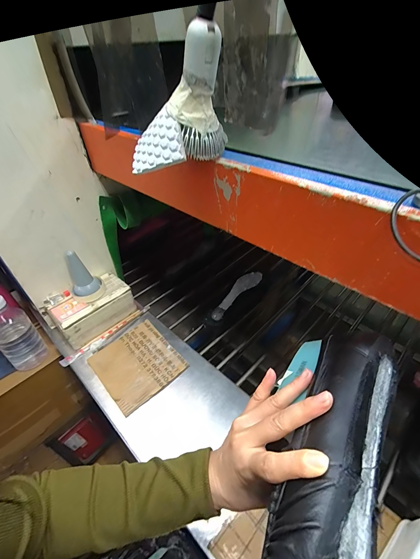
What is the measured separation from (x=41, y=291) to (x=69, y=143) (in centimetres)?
37.4

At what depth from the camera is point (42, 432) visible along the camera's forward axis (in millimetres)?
869

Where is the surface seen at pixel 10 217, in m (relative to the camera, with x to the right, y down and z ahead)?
(-0.432, -0.135, 0.581)

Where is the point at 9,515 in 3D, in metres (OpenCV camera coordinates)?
(-0.165, 0.195, 0.222)

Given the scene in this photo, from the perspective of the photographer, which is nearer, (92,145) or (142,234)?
(92,145)

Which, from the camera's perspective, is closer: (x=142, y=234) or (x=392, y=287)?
(x=392, y=287)

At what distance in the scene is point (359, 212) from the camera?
0.249 m

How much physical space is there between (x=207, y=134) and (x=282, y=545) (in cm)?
37.4

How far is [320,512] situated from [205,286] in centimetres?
76.2

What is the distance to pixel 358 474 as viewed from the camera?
0.182 meters

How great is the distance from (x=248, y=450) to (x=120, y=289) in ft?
1.956

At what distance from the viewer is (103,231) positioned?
2.438 feet

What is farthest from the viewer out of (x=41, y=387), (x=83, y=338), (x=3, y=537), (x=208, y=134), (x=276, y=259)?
(x=276, y=259)

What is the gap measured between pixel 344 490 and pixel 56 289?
745 mm

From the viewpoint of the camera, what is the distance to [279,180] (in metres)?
0.290

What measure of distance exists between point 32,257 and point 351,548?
0.739 metres

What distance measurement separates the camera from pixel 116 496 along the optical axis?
26.9 centimetres

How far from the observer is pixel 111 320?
741 mm

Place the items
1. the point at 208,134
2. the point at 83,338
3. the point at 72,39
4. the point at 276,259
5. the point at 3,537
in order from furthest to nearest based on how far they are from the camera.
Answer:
1. the point at 276,259
2. the point at 83,338
3. the point at 72,39
4. the point at 208,134
5. the point at 3,537

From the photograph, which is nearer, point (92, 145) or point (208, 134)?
point (208, 134)

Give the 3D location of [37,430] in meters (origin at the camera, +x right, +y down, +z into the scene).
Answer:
(-0.548, 0.483, 0.856)

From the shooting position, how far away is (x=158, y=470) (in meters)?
0.282

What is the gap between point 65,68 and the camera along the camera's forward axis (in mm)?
557
